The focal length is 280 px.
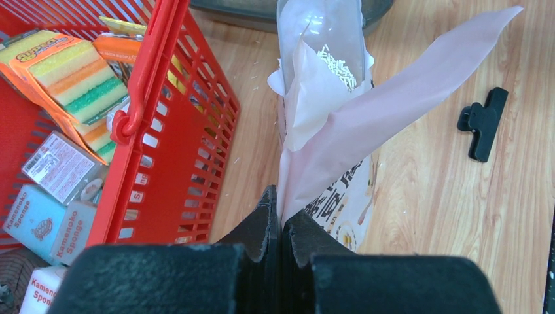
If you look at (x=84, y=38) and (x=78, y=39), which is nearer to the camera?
(x=78, y=39)

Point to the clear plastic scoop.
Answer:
(321, 33)

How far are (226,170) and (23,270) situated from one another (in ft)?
0.894

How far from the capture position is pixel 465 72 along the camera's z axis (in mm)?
101

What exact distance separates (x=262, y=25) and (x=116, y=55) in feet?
0.716

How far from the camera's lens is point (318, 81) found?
138mm

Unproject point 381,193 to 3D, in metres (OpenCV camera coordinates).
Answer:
(0.133, 0.045, 0.378)

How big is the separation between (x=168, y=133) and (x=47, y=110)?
0.746ft

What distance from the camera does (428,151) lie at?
0.375m

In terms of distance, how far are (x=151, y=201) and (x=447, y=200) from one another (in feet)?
1.130

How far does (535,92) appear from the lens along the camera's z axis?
359 millimetres

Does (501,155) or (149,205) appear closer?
(149,205)

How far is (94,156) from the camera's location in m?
0.357

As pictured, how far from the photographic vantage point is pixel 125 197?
205 millimetres

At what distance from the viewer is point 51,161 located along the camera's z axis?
37.1cm

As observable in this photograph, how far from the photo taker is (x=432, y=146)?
375 millimetres

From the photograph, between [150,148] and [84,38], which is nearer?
[150,148]

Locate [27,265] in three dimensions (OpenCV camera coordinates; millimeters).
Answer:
(-308, 127, 336)
